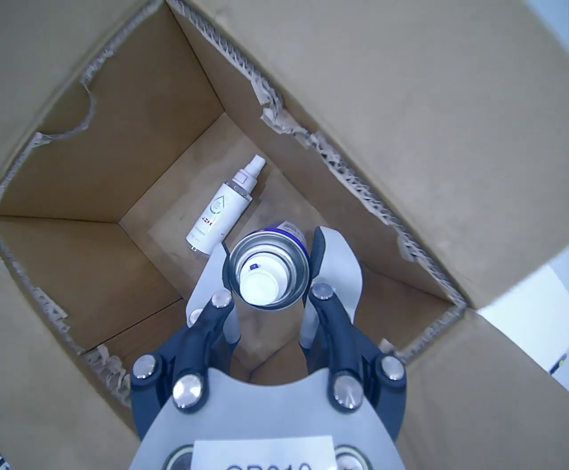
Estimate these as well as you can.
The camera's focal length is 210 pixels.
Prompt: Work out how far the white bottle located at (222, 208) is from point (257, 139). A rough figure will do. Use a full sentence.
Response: The distance from the white bottle located at (222, 208) to point (257, 139) is 9cm.

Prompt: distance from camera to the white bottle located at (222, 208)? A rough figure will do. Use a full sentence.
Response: From the viewpoint of this photo, the white bottle located at (222, 208) is 26cm away.

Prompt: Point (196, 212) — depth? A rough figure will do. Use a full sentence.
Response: Point (196, 212) lies at roughly 29cm from the camera.

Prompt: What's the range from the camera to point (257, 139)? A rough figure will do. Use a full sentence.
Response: Looking through the camera, point (257, 139) is about 26cm away.

